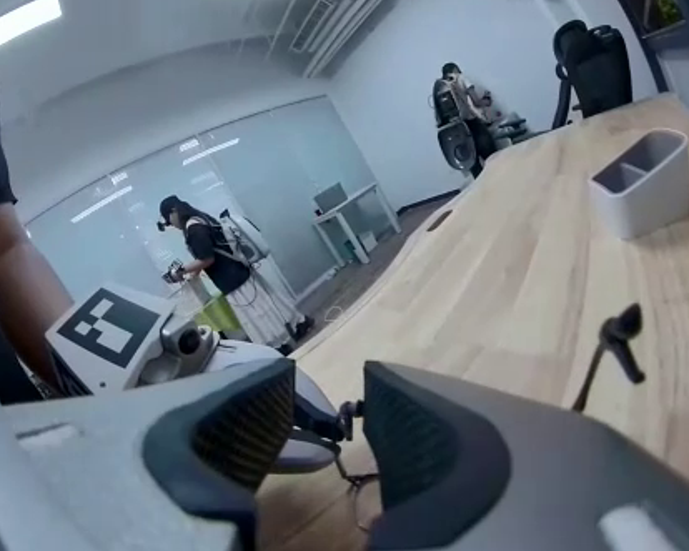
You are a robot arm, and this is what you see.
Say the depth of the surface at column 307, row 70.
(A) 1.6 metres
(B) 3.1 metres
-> (B)
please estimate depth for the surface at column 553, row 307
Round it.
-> 0.2 metres
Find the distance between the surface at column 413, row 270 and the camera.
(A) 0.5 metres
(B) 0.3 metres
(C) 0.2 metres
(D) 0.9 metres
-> (A)
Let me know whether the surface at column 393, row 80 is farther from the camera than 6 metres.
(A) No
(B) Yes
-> (A)
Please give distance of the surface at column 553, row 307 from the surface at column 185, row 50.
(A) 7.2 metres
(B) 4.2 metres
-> (B)
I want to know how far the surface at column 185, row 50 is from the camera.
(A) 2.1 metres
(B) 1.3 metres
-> (A)
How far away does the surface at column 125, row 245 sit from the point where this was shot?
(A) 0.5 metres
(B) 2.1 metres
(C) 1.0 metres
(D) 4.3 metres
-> (B)
